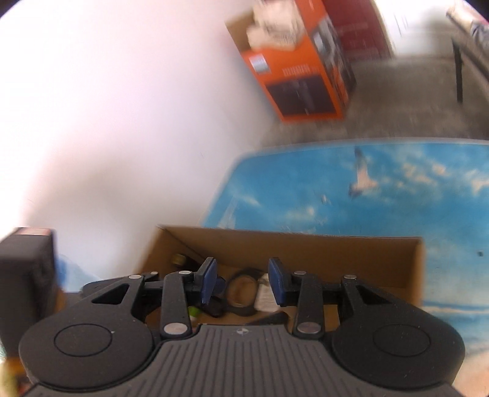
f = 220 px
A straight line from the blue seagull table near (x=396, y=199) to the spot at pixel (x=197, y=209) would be 87.8 cm long.
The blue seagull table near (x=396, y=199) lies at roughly 24.9 cm from the camera.
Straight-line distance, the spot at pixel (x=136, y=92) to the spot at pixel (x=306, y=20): 80.1 cm.
